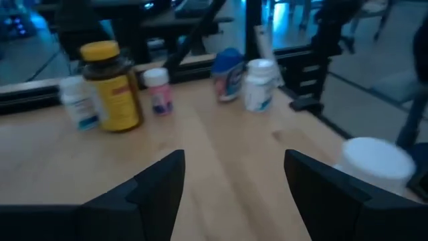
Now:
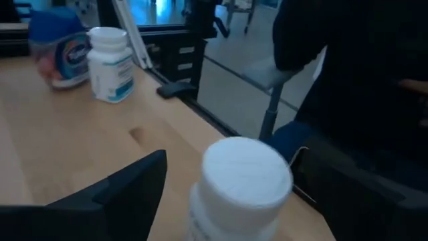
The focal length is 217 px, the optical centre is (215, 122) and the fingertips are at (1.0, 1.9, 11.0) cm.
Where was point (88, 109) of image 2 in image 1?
[242, 116]
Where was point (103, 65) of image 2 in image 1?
[255, 86]
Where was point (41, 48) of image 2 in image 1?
[218, 75]
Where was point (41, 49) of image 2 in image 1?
[218, 76]
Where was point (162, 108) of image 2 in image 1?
[295, 118]
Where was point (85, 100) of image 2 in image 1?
[239, 110]
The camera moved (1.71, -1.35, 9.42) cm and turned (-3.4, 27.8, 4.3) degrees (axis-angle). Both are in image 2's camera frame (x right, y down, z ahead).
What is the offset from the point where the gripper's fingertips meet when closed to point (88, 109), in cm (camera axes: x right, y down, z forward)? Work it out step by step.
Match in image 1: (242, 116)
Lens distortion: small
Corrected for the turn = (242, 116) rotated by (3.4, -27.8, -4.3) degrees = (132, 104)
Parallax in x = 132 - 88 = 44 px
Pixels from centre = 132 - 215 = -83 px
Depth = (focal length * move right - pixels from centre * move ahead) / parallax = (217 * 1.71 - (-83) * 9.42) / 44 = (371.07 - (-781.86)) / 44 = 1152.93 / 44 = 26.2 cm
Right of the camera: about -15.6 cm
Down from the camera: about -1.6 cm
Offset = (right, down, depth) - fingertips = (-15.6, -1.6, 26.2) - (1.0, 1.9, 11.0) = (-16.6, -3.5, 15.2) cm
Between the fingers? no
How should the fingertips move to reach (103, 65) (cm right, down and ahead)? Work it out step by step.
Match in image 1: (255, 86)
Lens distortion: small
Corrected for the turn = (255, 86) rotated by (3.4, -27.8, -4.3) degrees = (144, 72)
Parallax in x = 144 - 103 = 41 px
Pixels from centre = 144 - 215 = -71 px
Depth = (focal length * move right - pixels from centre * move ahead) / parallax = (217 * 1.71 - (-71) * 9.42) / 41 = (371.07 - (-668.82)) / 41 = 1039.89 / 41 = 25.4 cm
Right of the camera: about -13.3 cm
Down from the camera: about -6.7 cm
Offset = (right, down, depth) - fingertips = (-13.3, -6.7, 25.4) - (1.0, 1.9, 11.0) = (-14.3, -8.6, 14.4) cm
Between the fingers? no
